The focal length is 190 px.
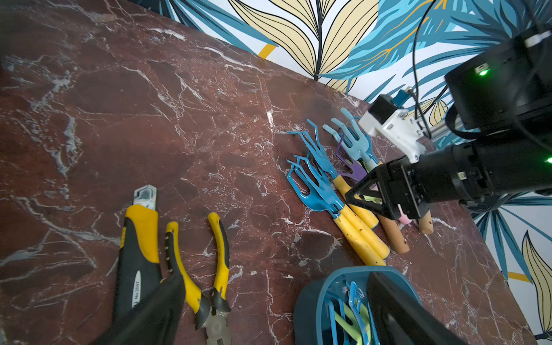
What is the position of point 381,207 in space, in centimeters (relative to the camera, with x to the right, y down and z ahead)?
(14.0, 4.4, 25.5)

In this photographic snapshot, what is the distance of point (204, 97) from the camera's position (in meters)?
0.309

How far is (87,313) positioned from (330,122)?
1.491 ft

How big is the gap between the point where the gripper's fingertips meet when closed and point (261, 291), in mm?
154

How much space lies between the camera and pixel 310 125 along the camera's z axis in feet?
1.327

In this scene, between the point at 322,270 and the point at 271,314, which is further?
the point at 322,270

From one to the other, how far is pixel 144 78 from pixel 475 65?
38.3 cm

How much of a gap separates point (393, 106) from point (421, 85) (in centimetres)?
43.1

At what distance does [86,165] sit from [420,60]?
0.674 metres

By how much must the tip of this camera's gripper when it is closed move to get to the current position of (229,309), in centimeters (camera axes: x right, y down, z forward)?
(-4.7, 8.1, 10.2)

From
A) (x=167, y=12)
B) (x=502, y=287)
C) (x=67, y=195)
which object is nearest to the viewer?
(x=67, y=195)

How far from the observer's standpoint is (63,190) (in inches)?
7.29

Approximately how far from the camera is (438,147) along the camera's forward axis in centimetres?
71.8

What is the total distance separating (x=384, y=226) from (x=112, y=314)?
1.295ft

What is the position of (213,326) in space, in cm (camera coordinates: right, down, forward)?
(-5.9, 13.7, 18.3)

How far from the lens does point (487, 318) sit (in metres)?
0.399

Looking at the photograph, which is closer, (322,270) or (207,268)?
(207,268)

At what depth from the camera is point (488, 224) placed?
574 millimetres

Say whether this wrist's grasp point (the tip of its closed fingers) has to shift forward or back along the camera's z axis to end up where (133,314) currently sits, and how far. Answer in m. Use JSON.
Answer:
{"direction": "back", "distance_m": 0.029}

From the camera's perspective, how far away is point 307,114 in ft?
1.364

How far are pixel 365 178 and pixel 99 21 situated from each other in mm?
439

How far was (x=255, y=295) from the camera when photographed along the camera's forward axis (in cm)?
22.1

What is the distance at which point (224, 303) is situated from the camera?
194 mm

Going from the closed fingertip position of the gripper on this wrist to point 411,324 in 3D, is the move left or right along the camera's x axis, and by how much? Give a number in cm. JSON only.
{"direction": "right", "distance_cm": 4.7}

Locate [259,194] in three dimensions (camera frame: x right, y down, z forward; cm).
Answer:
(-2.3, 3.1, 27.9)

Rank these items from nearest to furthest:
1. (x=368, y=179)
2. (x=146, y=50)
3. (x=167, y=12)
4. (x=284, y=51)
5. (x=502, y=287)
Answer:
(x=368, y=179) < (x=146, y=50) < (x=167, y=12) < (x=284, y=51) < (x=502, y=287)

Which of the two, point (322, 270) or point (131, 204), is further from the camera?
point (322, 270)
